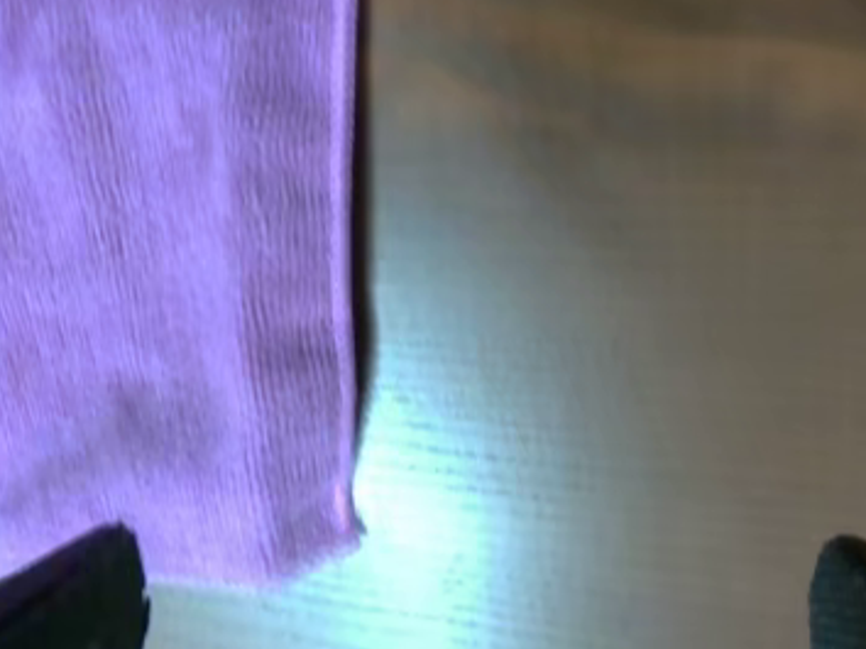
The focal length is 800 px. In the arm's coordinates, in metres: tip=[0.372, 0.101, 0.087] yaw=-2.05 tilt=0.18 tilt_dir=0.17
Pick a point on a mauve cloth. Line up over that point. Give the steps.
Mauve cloth: pixel (23, 52)
Going straight down, the gripper lands at: (517, 338)
Offset right in the image: about -0.115 m
Offset up in the image: about 0.065 m
Image right, in the arm's axes = (cos(yaw), sin(yaw)) = (cos(-2.05), sin(-2.05)) = (-0.461, -0.887)
Image up, in the arm's axes = (-sin(yaw), cos(yaw)) = (0.887, -0.461)
Move = offset right * image right + offset up * image up = -0.115 * (-0.461, -0.887) + 0.065 * (0.887, -0.461) = (0.111, 0.072) m
Target = tip + move = (0.372, 0.101) + (0.111, 0.072) = (0.483, 0.173) m
Length of the move = sqrt(0.111^2 + 0.072^2) = 0.132 m
Lined up to begin with (within 0.02 m)? 0.132 >= 0.02, so no
